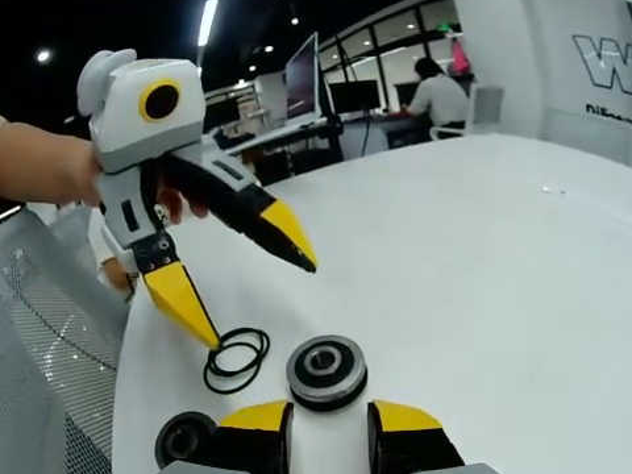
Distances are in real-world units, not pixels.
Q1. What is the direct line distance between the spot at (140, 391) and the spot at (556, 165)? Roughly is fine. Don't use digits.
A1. thirty inches

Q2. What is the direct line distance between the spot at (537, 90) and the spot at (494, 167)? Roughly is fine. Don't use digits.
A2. sixty-seven inches

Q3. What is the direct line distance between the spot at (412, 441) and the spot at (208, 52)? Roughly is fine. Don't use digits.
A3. one hundred seventy inches

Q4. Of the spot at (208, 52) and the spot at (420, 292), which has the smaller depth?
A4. the spot at (420, 292)

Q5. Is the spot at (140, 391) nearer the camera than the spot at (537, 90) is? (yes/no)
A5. yes

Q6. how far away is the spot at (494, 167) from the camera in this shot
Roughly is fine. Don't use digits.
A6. eighteen inches

